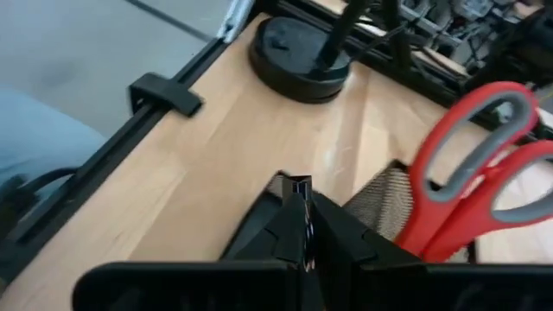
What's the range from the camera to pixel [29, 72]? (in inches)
44.6 in
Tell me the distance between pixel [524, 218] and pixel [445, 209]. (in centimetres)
3.5 cm
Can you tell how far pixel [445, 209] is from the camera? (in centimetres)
13.3 cm
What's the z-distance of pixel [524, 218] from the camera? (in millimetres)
128 mm
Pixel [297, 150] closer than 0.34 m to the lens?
yes
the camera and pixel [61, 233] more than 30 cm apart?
no
